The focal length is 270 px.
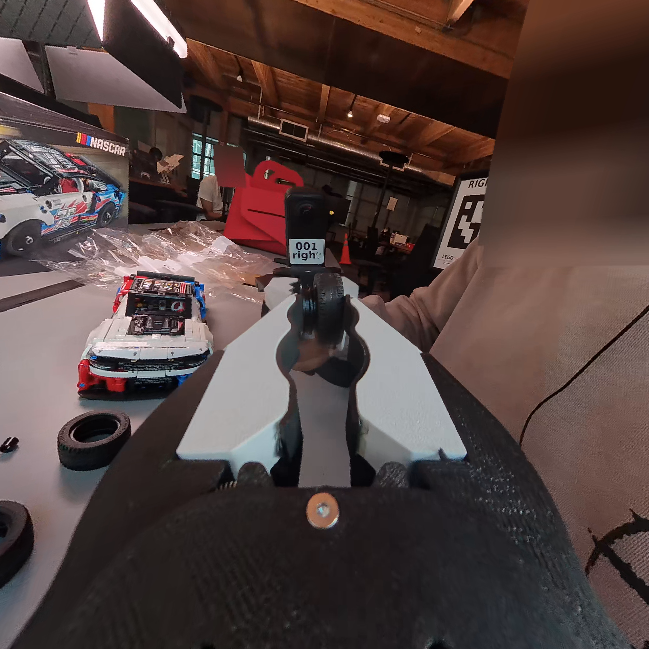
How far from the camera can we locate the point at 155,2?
368 mm

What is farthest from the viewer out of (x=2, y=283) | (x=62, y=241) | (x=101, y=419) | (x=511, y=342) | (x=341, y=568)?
(x=62, y=241)

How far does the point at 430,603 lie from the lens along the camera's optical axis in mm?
40

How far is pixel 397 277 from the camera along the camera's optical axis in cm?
177.2

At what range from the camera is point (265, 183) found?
0.980 metres

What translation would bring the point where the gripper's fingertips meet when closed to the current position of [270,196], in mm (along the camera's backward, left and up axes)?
(-836, 194, 451)

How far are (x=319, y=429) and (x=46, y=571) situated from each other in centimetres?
21.0

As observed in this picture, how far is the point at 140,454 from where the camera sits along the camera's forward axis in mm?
63

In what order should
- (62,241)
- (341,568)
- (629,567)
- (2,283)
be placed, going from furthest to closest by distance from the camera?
(62,241)
(2,283)
(629,567)
(341,568)

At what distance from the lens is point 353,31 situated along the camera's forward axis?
3.134 m

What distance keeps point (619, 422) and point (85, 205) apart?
2.547 feet

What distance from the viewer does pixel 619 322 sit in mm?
178

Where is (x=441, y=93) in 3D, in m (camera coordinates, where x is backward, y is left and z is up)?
(-3.440, -1.479, 2.914)

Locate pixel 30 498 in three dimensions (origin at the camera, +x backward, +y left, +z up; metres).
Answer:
(-0.177, 0.191, -0.113)

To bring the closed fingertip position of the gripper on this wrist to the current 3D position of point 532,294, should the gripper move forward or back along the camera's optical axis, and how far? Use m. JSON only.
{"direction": "forward", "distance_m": 0.094}

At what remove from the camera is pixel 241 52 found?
330.6 cm

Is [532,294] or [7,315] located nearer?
[532,294]

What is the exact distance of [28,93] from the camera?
44.7 centimetres

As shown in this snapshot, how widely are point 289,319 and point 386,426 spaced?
0.198 feet

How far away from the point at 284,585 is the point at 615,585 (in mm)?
214

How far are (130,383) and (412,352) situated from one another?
0.287 m

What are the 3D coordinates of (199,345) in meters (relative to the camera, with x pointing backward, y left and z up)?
(-0.305, 0.140, -0.024)

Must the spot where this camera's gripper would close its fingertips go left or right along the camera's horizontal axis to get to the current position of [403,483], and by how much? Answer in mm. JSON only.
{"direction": "right", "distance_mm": 17}

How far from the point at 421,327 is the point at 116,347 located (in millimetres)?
392

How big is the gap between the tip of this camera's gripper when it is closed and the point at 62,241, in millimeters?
612

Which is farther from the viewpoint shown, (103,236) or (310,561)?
(103,236)
